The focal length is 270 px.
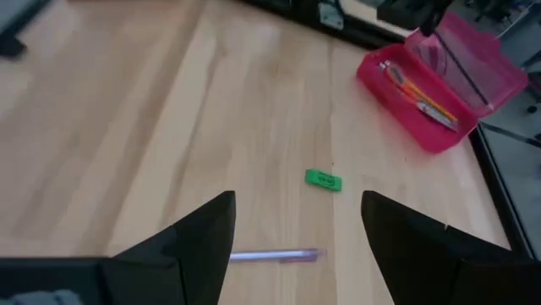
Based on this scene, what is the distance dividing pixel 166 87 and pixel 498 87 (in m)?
0.632

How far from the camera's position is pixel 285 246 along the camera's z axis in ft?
0.986

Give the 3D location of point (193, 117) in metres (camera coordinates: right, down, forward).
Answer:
(-0.099, -0.046, 0.347)

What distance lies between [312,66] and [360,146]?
0.167 meters

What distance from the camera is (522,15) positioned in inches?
92.79

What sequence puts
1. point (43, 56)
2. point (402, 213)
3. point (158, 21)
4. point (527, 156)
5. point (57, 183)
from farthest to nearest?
1. point (527, 156)
2. point (158, 21)
3. point (43, 56)
4. point (57, 183)
5. point (402, 213)

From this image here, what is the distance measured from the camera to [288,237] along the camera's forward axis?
1.008ft

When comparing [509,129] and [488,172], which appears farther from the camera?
[509,129]

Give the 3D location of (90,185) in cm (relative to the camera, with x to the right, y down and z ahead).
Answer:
(-17.9, 3.1, 26.9)

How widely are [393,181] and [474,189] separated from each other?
168 mm

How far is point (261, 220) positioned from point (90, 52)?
303 millimetres

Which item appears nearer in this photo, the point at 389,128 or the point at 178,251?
the point at 178,251

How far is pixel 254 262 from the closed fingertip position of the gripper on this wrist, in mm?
198

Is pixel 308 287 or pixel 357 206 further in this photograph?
pixel 357 206

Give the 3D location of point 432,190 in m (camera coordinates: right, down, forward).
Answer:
(0.248, 0.056, 0.419)

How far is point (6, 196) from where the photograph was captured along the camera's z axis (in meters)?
0.243

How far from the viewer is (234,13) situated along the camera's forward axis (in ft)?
1.594

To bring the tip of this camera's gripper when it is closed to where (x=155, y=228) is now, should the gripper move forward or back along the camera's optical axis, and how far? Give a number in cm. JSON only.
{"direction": "forward", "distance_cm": 15.9}

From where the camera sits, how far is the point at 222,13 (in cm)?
47.4

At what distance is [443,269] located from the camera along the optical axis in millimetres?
62

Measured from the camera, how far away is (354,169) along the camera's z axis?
0.390 meters

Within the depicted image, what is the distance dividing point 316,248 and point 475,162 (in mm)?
378

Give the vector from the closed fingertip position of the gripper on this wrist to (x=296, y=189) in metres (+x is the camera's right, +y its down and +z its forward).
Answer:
(0.020, 0.026, 0.233)

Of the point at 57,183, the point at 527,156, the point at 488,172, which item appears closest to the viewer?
the point at 57,183

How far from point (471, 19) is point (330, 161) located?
12.857ft

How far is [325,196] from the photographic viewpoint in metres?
0.350

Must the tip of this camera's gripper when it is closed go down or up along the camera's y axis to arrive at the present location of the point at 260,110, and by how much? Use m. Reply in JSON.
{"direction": "up", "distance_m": 0.080}
